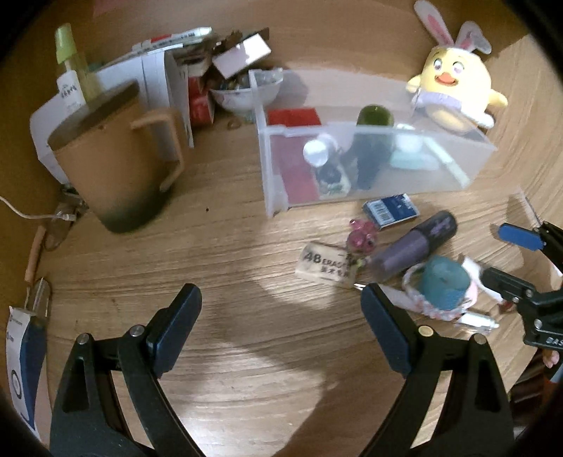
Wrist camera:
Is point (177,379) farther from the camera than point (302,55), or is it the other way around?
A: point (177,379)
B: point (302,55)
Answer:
B
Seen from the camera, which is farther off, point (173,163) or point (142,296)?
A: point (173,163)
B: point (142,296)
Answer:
A
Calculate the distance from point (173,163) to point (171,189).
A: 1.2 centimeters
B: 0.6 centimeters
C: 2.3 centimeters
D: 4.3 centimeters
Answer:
D
